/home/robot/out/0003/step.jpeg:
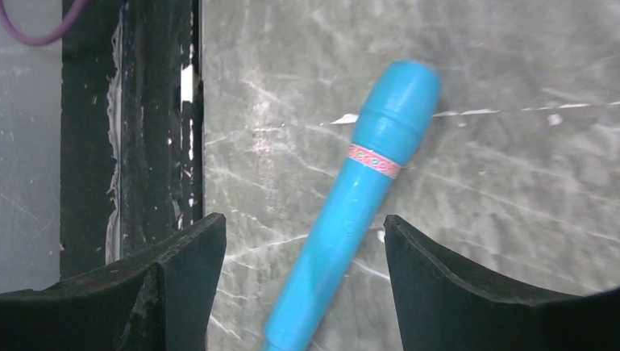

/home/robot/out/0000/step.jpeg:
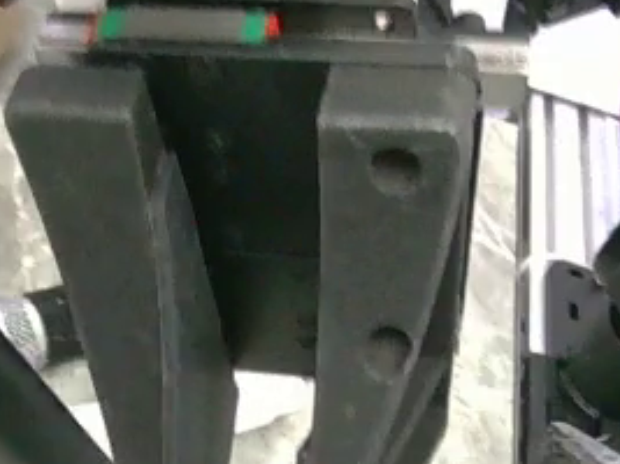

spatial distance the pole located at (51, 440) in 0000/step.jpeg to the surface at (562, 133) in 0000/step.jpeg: 0.728 m
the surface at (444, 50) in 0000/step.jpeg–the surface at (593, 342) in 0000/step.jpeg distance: 0.467 m
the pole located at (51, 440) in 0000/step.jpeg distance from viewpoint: 0.105 m
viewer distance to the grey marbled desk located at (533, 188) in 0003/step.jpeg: 0.234 m
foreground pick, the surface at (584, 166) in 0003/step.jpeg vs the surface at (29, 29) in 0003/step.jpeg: the surface at (584, 166) in 0003/step.jpeg
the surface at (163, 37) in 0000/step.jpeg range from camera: 0.154 m
